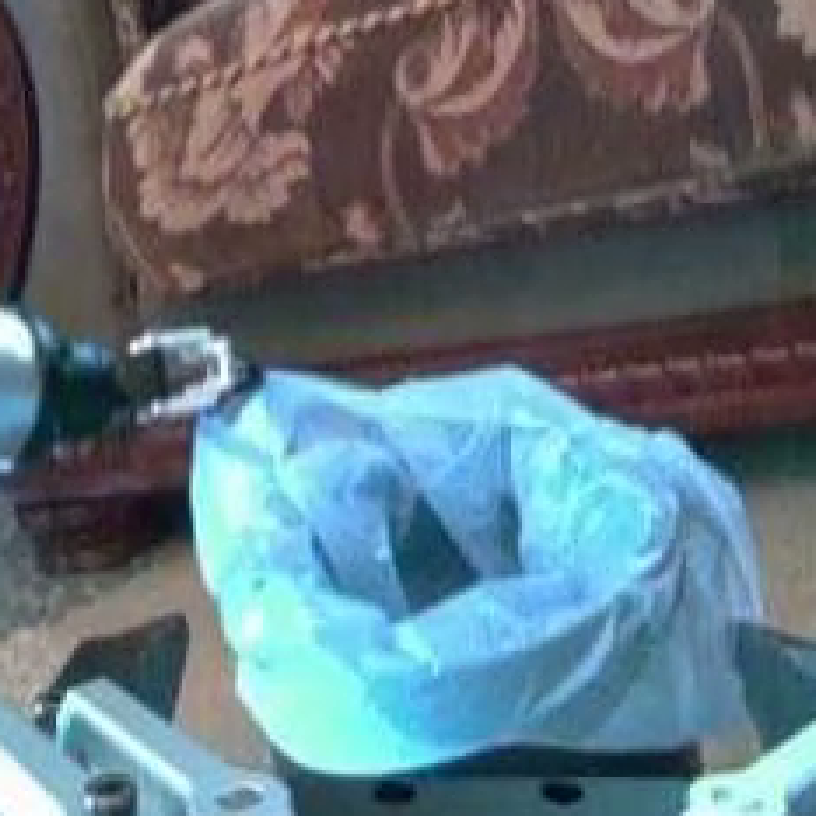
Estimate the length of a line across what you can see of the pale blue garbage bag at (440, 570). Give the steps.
Real size ≈ 27.1 cm
Endpoints: (206, 578), (755, 560)
Apparent size = √((755 − 206)² + (578 − 560)²) = 549 px
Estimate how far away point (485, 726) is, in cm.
48.4
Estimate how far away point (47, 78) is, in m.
1.211
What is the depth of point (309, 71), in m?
1.062
